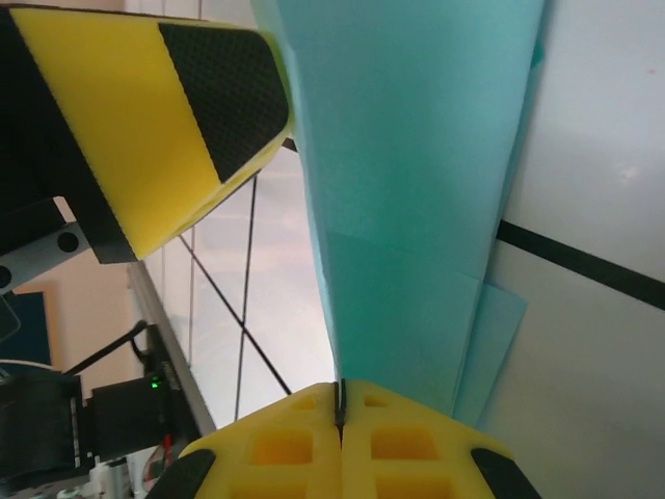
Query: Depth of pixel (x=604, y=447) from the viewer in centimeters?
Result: roughly 7 centimetres
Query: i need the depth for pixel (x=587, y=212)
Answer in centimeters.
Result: roughly 7 centimetres
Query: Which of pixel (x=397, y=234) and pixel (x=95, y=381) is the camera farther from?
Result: pixel (x=95, y=381)
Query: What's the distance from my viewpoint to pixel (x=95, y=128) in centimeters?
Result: roughly 8 centimetres
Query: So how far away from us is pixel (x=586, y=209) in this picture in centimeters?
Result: roughly 7 centimetres
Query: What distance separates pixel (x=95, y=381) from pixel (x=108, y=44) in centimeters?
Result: roughly 73 centimetres
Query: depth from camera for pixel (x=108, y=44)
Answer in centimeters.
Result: roughly 7 centimetres
